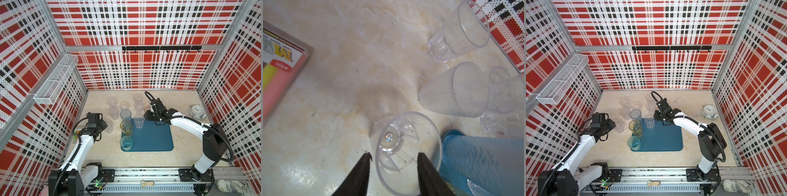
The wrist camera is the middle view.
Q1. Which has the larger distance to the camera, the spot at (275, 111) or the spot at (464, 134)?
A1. the spot at (464, 134)

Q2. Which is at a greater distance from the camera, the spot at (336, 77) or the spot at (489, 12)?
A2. the spot at (489, 12)

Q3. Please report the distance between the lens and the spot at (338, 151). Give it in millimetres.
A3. 174 mm

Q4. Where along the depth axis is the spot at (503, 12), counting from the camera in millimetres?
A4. 364 mm

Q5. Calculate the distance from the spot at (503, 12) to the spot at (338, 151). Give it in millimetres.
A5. 603 mm

